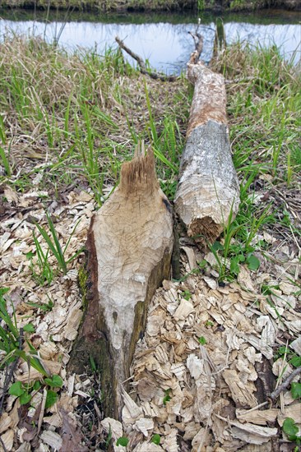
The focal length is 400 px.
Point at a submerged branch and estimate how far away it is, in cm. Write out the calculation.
Position in the image: (143, 64)
Endpoints: (115, 39), (174, 80)
Apparent size = √((174 − 115)² + (80 − 39)²) = 72 px
True size ≈ 43.0 cm
Distance = focal length × true size / apparent size = 400 × 43.0 / 72 = 238.9 cm
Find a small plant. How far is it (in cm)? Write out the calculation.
Position in the image: (56, 245)
Endpoints: (46, 211), (67, 271)
Apparent size = √((67 − 46)² + (271 − 211)²) = 64 px
True size ≈ 15.7 cm
Distance = focal length × true size / apparent size = 400 × 15.7 / 64 = 98.1 cm
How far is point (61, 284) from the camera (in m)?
1.028
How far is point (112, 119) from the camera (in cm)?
168.8
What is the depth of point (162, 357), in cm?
88.5
